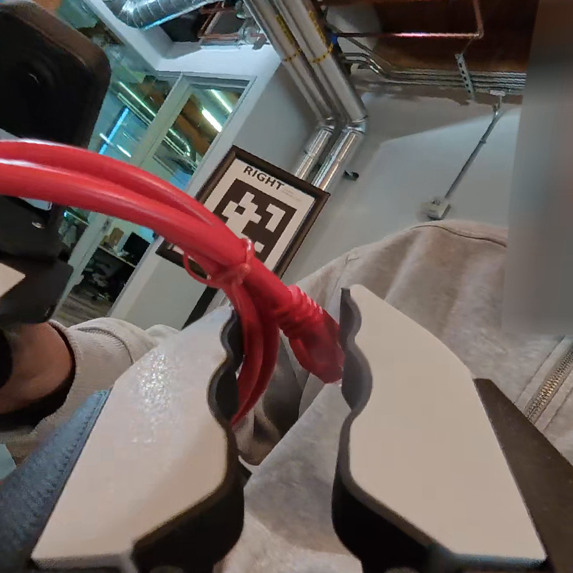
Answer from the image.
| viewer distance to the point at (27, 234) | 204 millimetres |
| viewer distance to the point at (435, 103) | 3314 millimetres |
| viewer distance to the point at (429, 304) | 389 millimetres |
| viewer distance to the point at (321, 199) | 1020 millimetres |
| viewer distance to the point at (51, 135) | 210 millimetres |
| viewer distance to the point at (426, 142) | 3203 millimetres |
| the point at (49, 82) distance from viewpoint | 198 millimetres |
